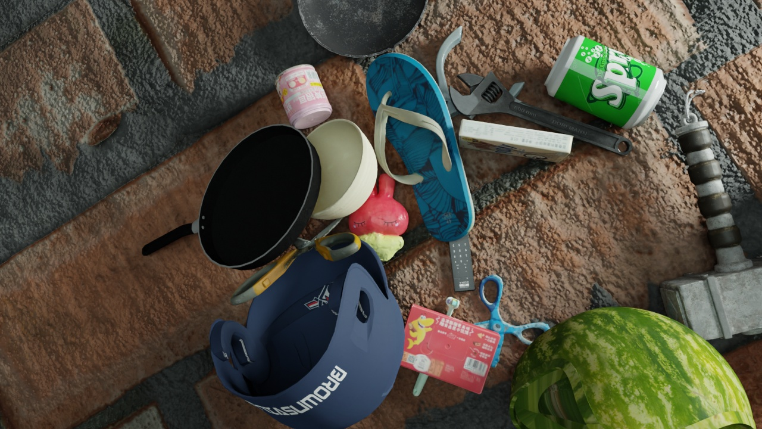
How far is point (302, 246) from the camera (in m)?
0.735
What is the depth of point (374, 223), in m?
0.789
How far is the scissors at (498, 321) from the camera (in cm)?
79.5
